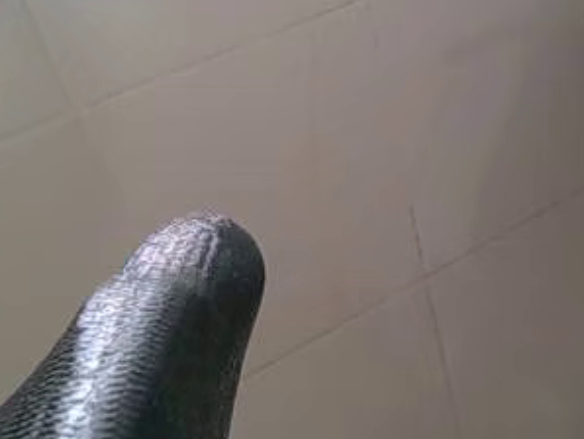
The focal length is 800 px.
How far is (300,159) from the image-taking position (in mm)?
564

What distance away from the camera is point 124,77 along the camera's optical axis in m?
0.484

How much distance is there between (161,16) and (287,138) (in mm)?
122

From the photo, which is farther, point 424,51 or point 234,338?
point 424,51

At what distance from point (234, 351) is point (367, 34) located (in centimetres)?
47.1

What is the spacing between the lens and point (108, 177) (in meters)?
0.510

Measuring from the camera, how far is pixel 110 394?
69 mm

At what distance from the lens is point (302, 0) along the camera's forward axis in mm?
508

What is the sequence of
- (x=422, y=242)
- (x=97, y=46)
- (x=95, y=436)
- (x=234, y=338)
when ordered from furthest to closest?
1. (x=422, y=242)
2. (x=97, y=46)
3. (x=234, y=338)
4. (x=95, y=436)

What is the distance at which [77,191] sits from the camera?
506mm

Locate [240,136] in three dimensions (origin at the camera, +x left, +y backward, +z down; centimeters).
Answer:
(3.3, -53.5, -5.5)

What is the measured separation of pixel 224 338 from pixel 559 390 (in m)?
0.824

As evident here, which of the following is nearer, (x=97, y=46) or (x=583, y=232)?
(x=97, y=46)

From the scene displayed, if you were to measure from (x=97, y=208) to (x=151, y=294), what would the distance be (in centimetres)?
44.8

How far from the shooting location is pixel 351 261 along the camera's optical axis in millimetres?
628

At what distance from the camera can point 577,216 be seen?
0.725 meters

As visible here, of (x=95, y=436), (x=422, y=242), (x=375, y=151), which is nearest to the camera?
(x=95, y=436)

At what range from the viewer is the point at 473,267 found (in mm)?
696

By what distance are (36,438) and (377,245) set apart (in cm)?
57.3

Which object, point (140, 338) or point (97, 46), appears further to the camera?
point (97, 46)

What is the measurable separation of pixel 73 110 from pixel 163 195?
81mm

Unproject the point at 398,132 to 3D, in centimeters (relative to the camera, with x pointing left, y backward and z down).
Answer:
(-8.0, -58.9, -6.5)

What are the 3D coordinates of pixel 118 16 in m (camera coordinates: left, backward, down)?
(0.098, -0.467, -0.116)
